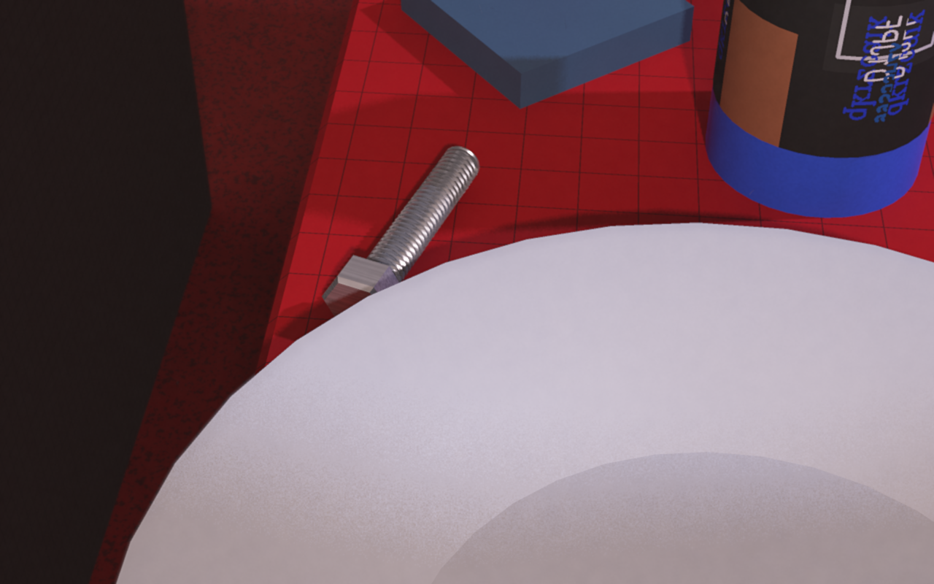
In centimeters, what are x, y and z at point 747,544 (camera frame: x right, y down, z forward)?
(4.4, 4.0, 24.4)

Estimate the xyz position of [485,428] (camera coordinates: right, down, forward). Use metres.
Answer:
(0.003, 0.022, 0.255)

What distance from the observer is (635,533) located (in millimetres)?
246

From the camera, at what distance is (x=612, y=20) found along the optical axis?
1.138 feet

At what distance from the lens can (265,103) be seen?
1.522m

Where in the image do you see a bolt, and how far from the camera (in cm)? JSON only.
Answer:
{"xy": [406, 233], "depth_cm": 29.2}

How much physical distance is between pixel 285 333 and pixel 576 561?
7.5cm

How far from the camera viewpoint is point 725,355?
0.870 ft

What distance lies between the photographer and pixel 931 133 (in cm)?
33.2

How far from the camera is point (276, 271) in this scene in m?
1.339

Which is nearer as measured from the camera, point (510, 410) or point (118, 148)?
point (510, 410)

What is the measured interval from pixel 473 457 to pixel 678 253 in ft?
0.173

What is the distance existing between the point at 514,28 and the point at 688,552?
0.470 feet

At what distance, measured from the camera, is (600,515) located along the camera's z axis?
24.9cm

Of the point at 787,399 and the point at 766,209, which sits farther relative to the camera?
the point at 766,209

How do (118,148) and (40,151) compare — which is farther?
(118,148)

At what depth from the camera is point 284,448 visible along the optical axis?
241mm

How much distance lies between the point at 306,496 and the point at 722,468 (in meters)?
0.069
